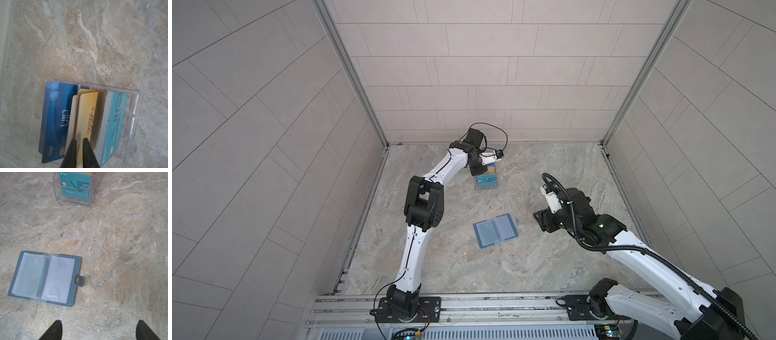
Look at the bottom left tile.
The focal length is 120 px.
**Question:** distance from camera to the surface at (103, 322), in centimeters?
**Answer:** 23.0 centimeters

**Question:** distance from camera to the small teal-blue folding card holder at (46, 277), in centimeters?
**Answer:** 27.7 centimeters

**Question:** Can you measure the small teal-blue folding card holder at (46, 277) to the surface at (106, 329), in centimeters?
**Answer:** 16.7 centimeters

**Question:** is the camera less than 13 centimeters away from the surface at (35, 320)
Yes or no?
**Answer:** No

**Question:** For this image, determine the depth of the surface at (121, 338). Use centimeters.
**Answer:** 21.4 centimeters

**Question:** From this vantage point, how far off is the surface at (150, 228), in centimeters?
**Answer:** 27.0 centimeters

